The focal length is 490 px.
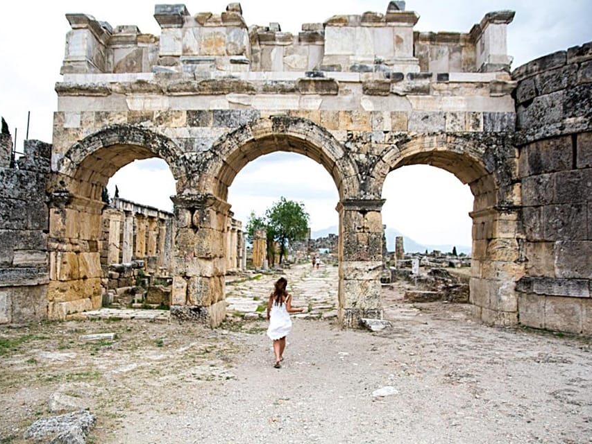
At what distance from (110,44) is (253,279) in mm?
13165

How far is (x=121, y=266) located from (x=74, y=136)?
17.0 feet

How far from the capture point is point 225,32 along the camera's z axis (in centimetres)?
954

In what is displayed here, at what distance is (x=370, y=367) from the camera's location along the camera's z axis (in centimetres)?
629

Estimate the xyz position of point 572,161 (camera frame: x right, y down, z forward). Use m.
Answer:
(4.77, -1.04, 8.54)

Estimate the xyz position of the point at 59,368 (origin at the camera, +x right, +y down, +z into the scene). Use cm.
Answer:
(-291, 180, 591)

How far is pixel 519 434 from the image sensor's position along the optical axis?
4.05m

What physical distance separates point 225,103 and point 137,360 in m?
5.02

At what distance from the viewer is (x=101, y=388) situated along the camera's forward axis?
5.16 m

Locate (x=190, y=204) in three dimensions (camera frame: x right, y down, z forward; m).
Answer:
(-1.96, -0.33, 9.00)

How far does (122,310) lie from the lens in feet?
33.8

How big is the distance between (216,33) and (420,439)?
27.0 feet

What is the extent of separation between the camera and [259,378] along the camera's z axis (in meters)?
5.77

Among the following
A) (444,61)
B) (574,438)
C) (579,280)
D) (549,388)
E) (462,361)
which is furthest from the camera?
(444,61)

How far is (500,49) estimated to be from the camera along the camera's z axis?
9.46m

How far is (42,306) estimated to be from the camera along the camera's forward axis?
9073 mm

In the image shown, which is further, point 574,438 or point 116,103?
point 116,103

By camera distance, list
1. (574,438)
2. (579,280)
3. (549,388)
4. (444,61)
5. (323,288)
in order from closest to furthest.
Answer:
(574,438) → (549,388) → (579,280) → (444,61) → (323,288)

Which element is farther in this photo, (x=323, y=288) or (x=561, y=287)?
(x=323, y=288)

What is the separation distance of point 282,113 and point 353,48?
6.36 feet

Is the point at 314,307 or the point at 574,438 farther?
the point at 314,307

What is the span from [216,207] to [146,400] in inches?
194

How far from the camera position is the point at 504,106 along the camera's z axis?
9388 mm
